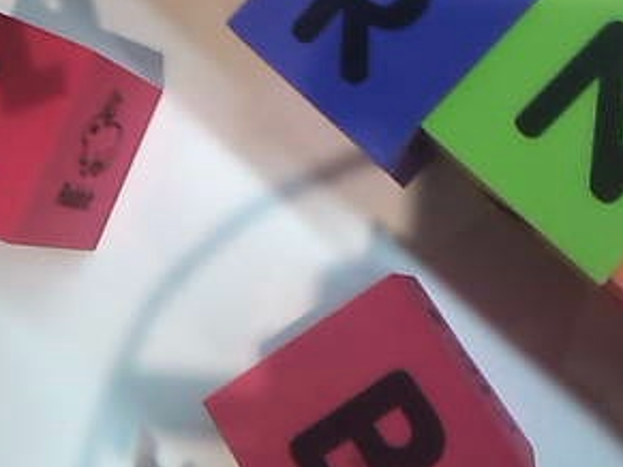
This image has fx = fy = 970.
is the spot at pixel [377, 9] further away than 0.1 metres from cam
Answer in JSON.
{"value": true}
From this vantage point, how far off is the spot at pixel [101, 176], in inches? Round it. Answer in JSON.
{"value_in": 10}
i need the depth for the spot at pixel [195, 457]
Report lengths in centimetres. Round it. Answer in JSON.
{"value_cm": 27}
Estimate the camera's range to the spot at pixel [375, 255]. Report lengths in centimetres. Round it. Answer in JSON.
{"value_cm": 26}
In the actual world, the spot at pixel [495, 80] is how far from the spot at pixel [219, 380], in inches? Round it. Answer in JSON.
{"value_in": 5}
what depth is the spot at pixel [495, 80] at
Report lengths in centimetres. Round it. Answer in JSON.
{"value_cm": 21}
